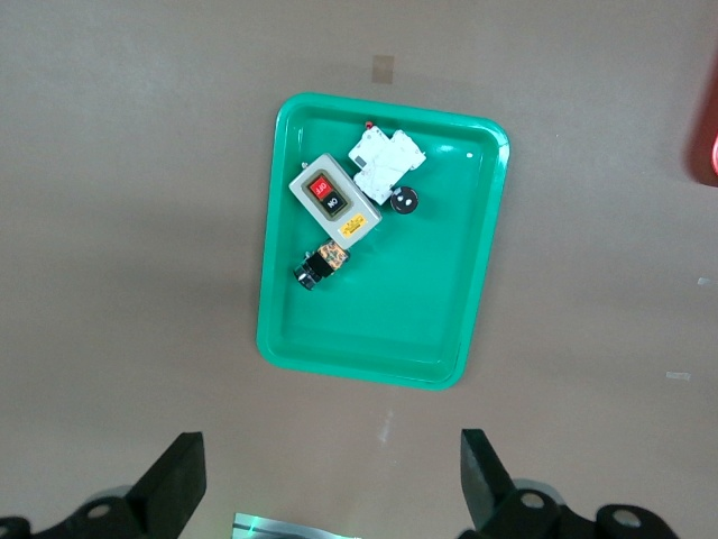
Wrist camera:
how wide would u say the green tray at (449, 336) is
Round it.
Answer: about 10 in
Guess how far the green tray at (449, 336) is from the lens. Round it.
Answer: about 22 in
